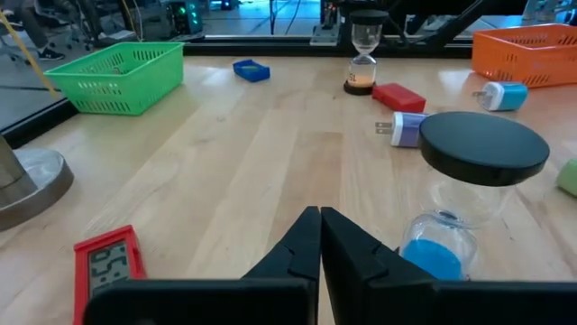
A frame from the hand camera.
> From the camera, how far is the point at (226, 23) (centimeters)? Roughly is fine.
about 441 centimeters
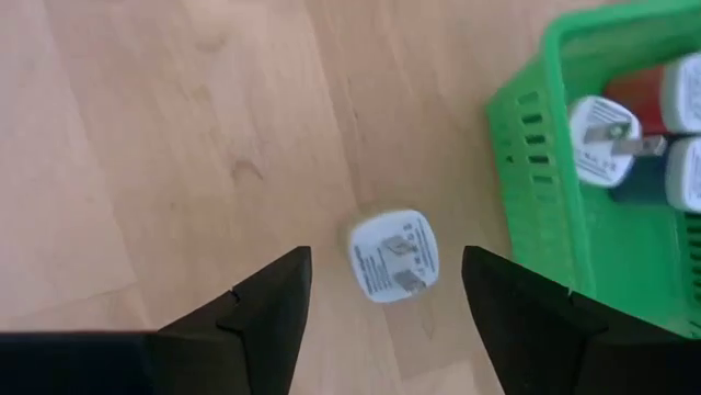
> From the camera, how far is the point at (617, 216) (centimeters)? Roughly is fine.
about 17 centimeters
